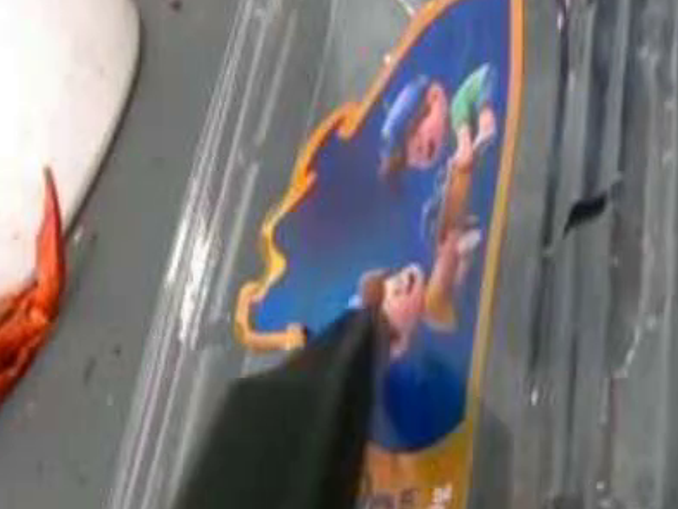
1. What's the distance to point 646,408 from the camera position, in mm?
Close to 129 mm.
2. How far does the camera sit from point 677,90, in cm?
Roughly 16.0 cm from the viewpoint.
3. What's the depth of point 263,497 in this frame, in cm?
I'd estimate 8.9 cm.
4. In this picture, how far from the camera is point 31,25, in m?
0.322 m, roughly.
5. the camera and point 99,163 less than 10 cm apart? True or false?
false
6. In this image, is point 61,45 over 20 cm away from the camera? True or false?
true
